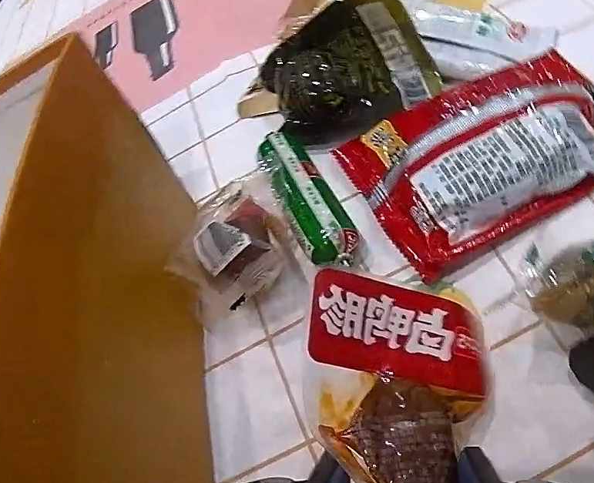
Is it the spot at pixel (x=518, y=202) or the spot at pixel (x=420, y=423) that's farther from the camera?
spot at pixel (x=518, y=202)
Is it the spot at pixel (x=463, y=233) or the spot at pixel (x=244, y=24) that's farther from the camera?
spot at pixel (x=244, y=24)
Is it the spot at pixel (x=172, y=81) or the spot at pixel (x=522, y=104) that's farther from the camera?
spot at pixel (x=172, y=81)
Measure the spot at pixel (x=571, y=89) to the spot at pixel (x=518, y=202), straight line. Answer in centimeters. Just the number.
6.6
